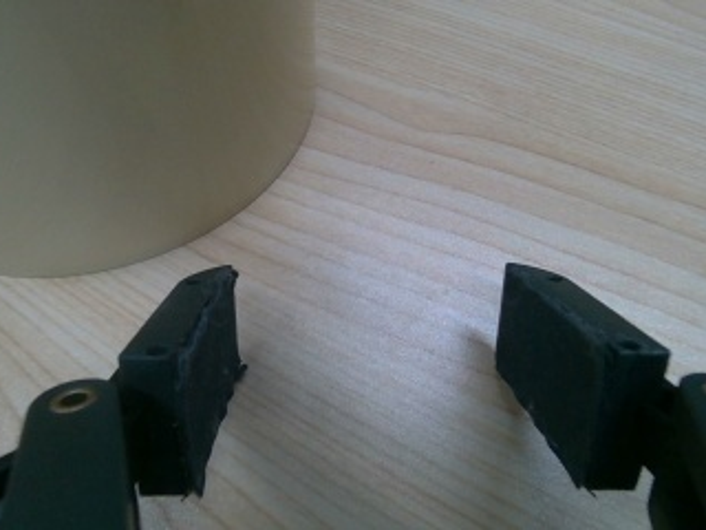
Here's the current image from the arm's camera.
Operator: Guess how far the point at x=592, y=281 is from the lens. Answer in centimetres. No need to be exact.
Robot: 12cm.
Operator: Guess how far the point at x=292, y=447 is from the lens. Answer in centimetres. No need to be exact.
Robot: 10cm.
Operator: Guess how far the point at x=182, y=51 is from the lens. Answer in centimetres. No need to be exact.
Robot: 8cm.
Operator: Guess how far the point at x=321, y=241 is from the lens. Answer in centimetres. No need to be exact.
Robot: 13cm.
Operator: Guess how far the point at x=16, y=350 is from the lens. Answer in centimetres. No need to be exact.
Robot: 11cm.
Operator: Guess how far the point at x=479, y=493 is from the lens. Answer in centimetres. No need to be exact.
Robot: 10cm.
